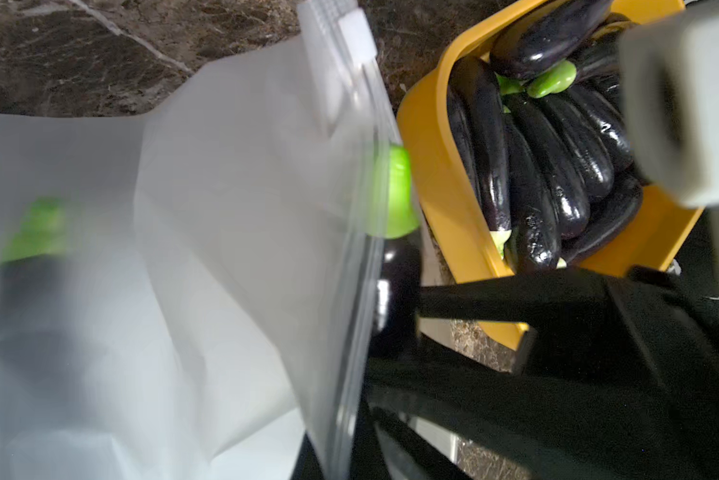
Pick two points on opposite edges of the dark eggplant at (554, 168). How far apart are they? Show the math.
Physical size ≈ 12.4 cm
Opposite edges: (524, 95), (581, 231)
Size in the image = sqrt((581 - 524)^2 + (231 - 95)^2) = 147 px
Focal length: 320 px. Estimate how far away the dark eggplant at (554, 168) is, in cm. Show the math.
Depth = focal length * physical size / size in the image = 320 * 12.4 / 147 = 27.0 cm
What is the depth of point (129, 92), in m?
0.19
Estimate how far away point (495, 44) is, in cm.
25.5
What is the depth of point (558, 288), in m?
0.10
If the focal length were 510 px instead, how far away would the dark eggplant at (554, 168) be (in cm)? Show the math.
Depth = focal length * physical size / size in the image = 510 * 12.4 / 147 = 43.0 cm
